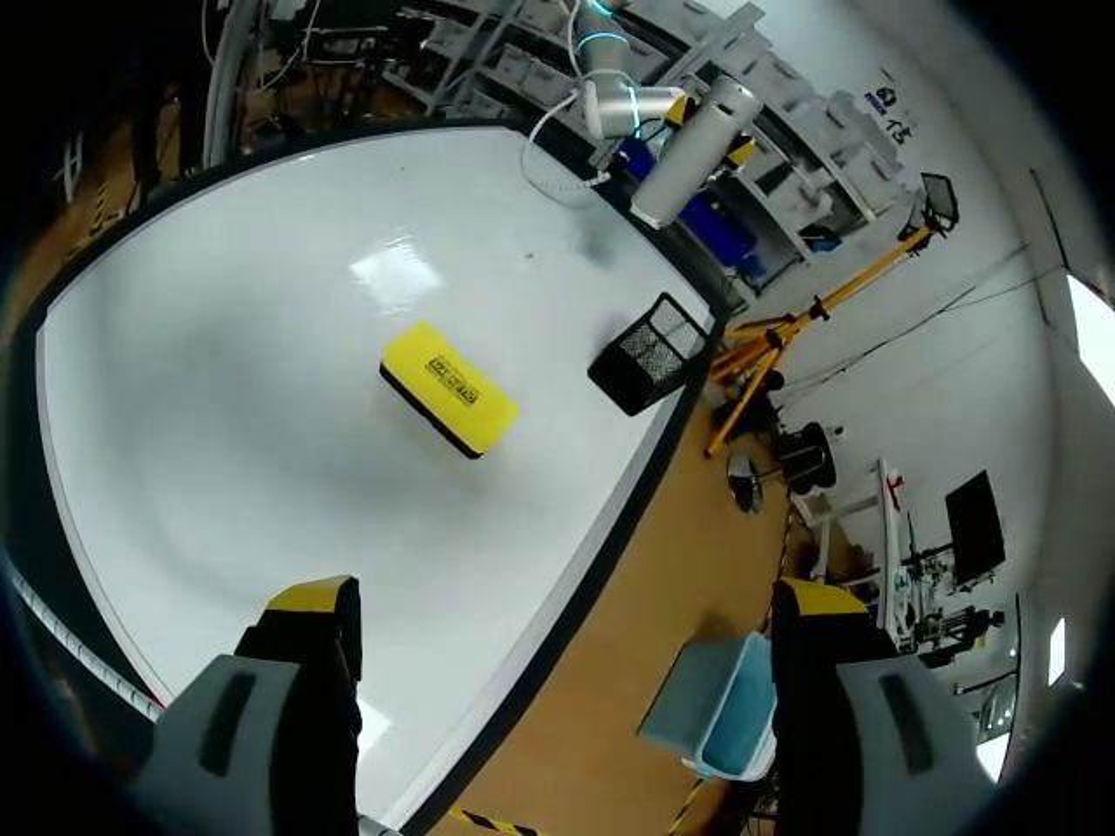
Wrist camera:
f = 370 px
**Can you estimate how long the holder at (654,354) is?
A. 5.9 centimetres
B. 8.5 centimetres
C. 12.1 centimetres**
C. 12.1 centimetres

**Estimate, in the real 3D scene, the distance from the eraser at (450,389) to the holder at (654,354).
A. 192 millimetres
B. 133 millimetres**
A. 192 millimetres

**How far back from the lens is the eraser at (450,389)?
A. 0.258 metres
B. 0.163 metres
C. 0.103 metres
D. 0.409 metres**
A. 0.258 metres

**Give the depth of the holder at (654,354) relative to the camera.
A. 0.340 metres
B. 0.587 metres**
A. 0.340 metres

